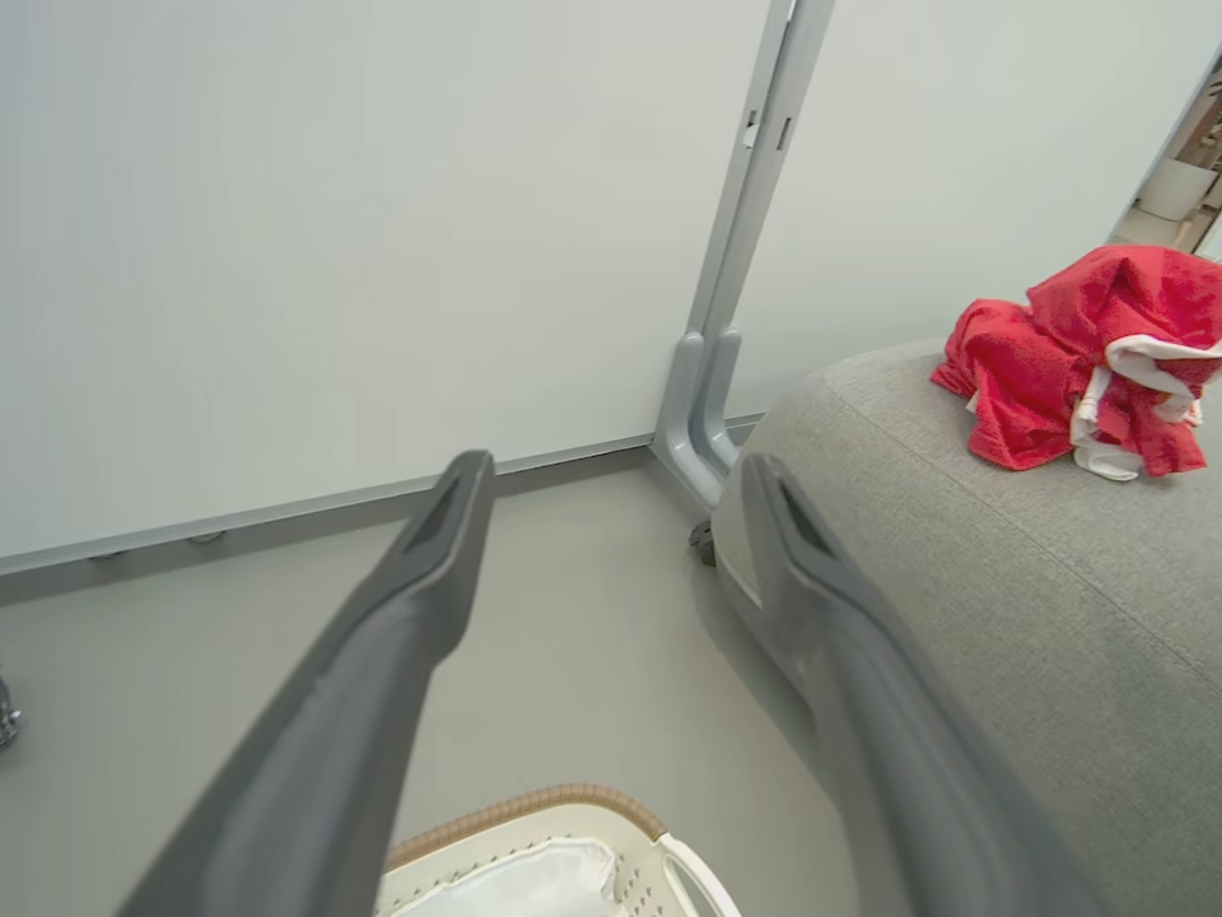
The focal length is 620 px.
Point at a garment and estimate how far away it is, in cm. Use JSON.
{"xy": [1077, 371], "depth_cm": 43.8}
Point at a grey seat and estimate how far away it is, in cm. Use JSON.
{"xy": [1162, 622], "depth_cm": 36.8}
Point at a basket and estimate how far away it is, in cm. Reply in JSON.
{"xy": [579, 810], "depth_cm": 40.7}
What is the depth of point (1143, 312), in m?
0.42
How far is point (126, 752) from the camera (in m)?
0.50
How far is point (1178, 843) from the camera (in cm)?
33.9
